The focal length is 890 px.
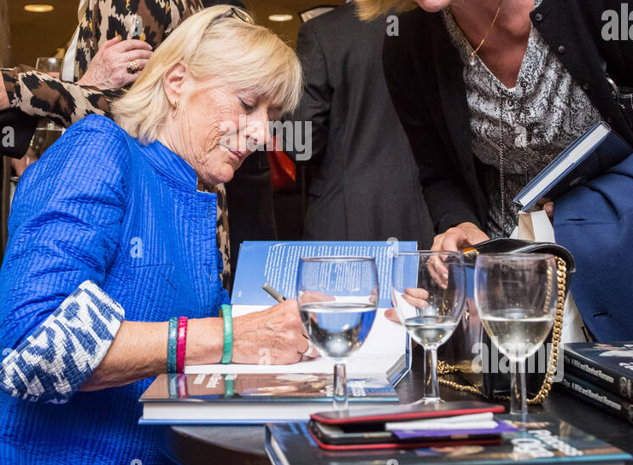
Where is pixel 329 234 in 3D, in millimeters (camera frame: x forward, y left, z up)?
(2366, -33, -4)

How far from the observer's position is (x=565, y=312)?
4.20 ft

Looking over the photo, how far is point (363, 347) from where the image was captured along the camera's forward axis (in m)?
1.25

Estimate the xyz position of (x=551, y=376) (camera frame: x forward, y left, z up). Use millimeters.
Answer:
(1052, -270, -165)

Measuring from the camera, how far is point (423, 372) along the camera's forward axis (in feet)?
4.09

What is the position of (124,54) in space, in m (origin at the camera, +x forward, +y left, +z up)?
(1.79, 0.40, 0.37)

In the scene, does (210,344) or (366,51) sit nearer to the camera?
(210,344)

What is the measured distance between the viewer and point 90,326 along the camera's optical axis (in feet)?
3.23

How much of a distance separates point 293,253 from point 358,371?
27 cm

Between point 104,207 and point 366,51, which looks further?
point 366,51

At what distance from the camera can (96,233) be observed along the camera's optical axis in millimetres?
1068

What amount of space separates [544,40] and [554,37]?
0.03 meters

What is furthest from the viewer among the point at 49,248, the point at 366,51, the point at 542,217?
the point at 366,51

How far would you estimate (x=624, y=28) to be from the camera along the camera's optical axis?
4.90 ft

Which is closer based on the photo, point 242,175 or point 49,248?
point 49,248

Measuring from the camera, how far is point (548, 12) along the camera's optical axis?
153cm

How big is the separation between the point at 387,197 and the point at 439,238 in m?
0.86

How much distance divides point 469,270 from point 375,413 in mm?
253

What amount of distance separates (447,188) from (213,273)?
64 centimetres

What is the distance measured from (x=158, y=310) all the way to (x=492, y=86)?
823 millimetres

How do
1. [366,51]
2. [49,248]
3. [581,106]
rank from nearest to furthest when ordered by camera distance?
[49,248] < [581,106] < [366,51]

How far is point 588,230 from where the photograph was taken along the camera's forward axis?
126cm

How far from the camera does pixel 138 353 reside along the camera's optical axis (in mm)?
1031
